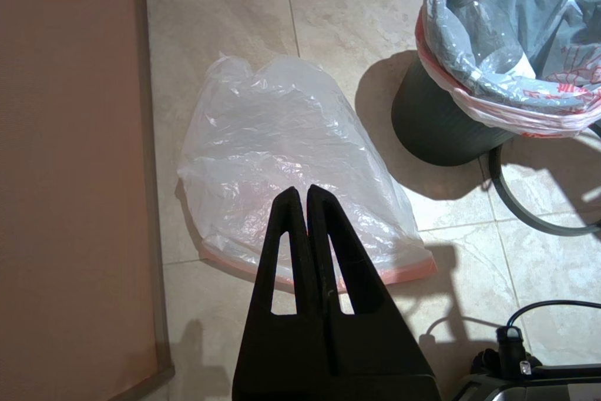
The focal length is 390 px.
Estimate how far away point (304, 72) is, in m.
0.600
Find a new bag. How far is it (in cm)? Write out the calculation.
Location: (293, 159)
Edge pixels: (177, 164), (388, 171)
Size in the image = sqrt((388 - 177)^2 + (171 - 164)^2) = 211 px
Physical size: about 32.0 cm
Depth = focal length * physical size / size in the image = 390 * 32.0 / 211 = 59.1 cm
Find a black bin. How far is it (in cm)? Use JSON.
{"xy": [440, 130], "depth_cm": 60.1}
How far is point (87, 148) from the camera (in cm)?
44.4
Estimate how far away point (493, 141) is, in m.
0.591
